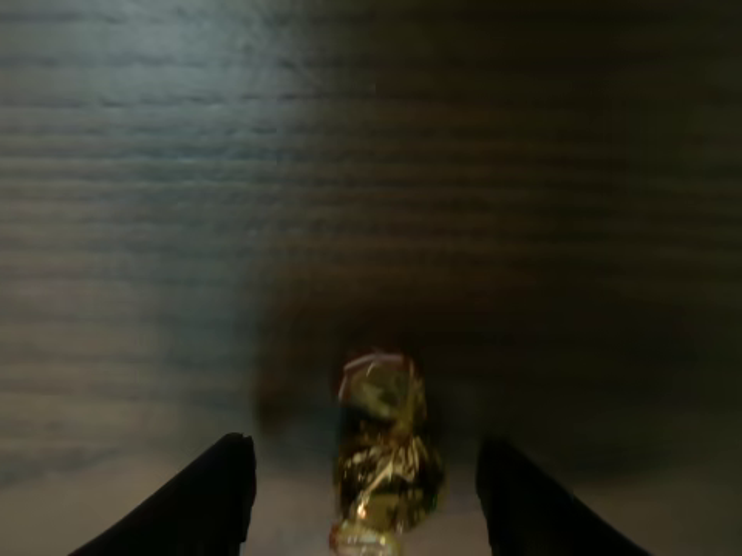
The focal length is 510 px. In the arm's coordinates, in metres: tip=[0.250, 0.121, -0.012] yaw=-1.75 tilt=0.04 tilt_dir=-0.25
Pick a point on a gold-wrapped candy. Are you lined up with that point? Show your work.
Gold-wrapped candy: at (381, 450)
Where the gripper would land: (374, 438)
Gap right in the picture ≈ 0.001 m
Gap up in the picture ≈ 0.003 m
Picture right, in the arm's axes = (cos(yaw), sin(yaw)) = (cos(-1.75), sin(-1.75)) = (-0.178, -0.984)
Picture up, in the arm's axes = (-sin(yaw), cos(yaw)) = (0.984, -0.178)
Move = gap right × picture right + gap up × picture up = 0.001 × (-0.178, -0.984) + 0.003 × (0.984, -0.178) = (0.003, -0.002) m
New position = tip + move = (0.250, 0.121) + (0.003, -0.002) = (0.253, 0.119) m
Length of the move = √(0.003² + (-0.002)²) = 0.004 m
Lined up (within 0.02 m)? 0.004 < 0.02, so yes
